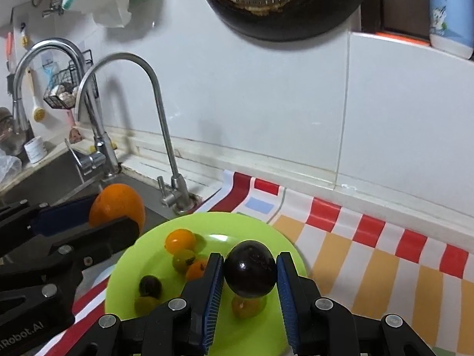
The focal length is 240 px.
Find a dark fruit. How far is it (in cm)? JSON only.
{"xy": [249, 268], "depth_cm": 10.7}
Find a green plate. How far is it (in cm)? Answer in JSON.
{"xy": [247, 345], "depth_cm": 18.1}
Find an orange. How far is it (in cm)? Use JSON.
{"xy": [119, 200], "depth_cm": 13.0}
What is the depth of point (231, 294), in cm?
23.4
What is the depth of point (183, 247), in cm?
26.4
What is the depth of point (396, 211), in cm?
26.8
